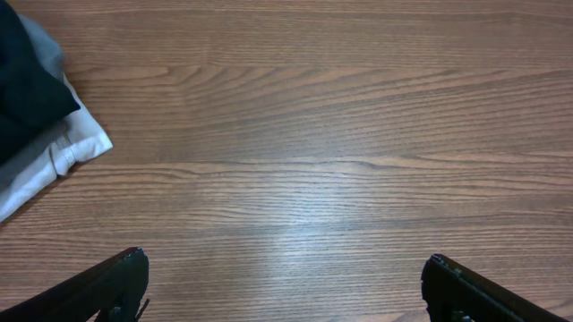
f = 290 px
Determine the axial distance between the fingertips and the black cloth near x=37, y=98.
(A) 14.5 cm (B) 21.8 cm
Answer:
A
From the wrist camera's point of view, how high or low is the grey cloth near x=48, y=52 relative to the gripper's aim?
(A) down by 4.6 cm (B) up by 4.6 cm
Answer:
B
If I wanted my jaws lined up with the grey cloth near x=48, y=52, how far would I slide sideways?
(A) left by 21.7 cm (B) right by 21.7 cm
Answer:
A
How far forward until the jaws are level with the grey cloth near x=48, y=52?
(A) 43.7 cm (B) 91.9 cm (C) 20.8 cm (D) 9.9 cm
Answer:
C
